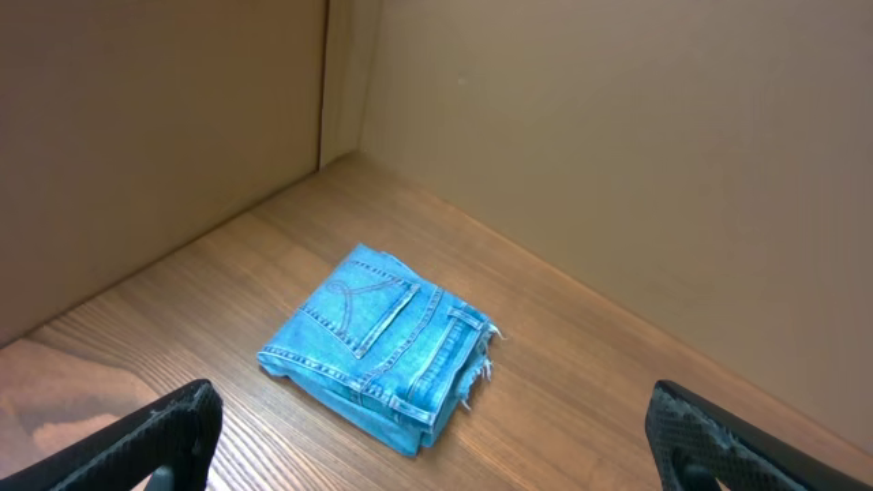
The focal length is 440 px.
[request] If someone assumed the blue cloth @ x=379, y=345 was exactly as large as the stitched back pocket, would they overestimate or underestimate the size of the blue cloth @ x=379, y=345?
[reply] underestimate
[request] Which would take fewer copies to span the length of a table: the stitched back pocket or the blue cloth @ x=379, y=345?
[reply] the blue cloth
